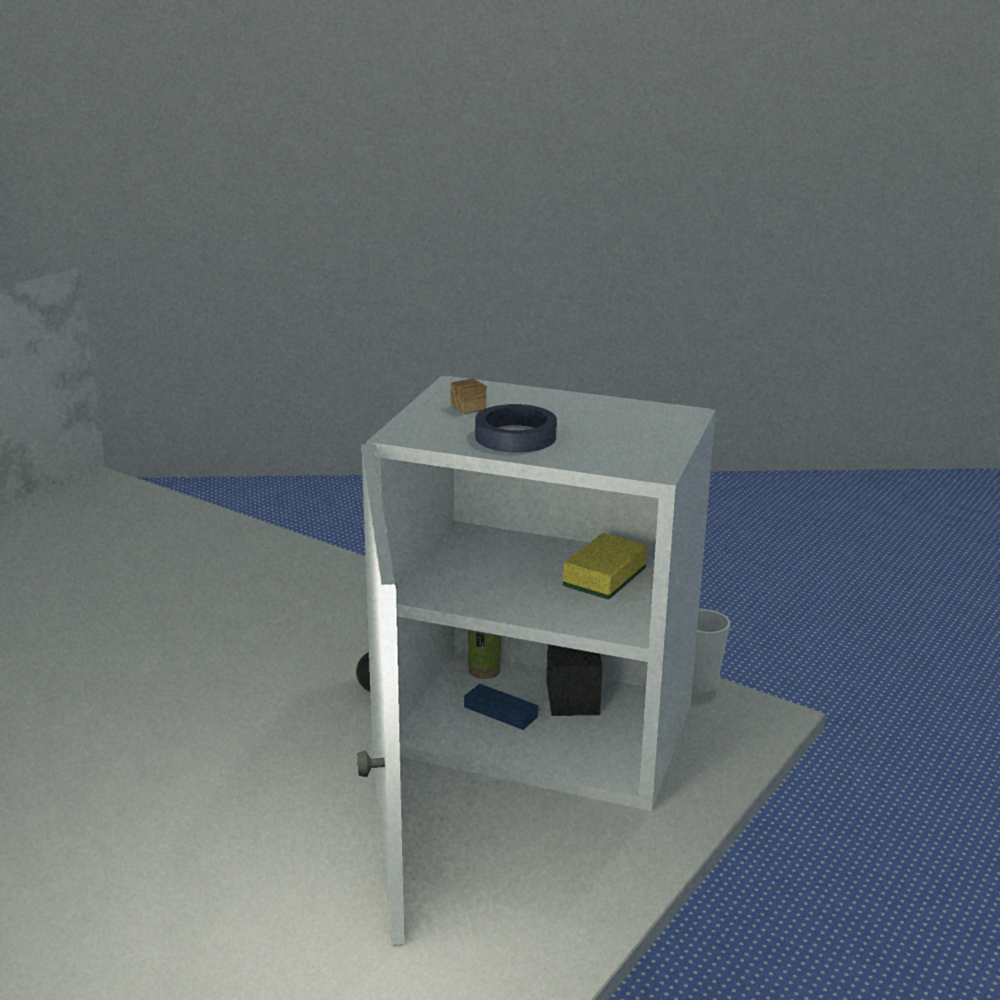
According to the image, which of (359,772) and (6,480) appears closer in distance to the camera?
(359,772)

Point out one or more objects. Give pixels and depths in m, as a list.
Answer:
- block (468, 396): 1.673 m
- cup (709, 649): 1.886 m

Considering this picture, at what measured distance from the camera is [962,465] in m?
4.401

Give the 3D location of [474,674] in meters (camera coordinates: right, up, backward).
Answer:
(-0.037, -0.253, -1.921)

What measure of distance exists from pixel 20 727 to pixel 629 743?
2.747 feet

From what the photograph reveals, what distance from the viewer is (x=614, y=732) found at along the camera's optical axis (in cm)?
180.1

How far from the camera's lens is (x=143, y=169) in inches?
152.14

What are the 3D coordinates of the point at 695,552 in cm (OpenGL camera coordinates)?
(25.3, -6.8, -171.4)

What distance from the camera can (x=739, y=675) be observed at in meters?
3.234

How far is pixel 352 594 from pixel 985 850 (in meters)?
1.414

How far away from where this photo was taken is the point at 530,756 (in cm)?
174.9

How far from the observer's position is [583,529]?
6.019 feet

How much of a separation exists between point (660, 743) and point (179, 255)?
2.790 m

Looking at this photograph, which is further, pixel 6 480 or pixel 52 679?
pixel 6 480

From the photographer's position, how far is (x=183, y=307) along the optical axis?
13.265 feet

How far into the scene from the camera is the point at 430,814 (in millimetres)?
1666

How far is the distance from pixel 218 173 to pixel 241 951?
288.2 cm

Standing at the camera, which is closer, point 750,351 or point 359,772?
point 359,772
